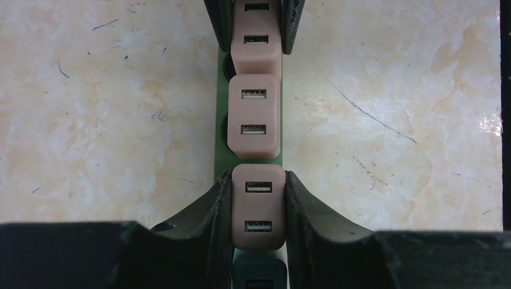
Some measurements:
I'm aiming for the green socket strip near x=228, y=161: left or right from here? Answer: left
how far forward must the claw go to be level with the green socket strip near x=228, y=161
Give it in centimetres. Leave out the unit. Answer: 1.9
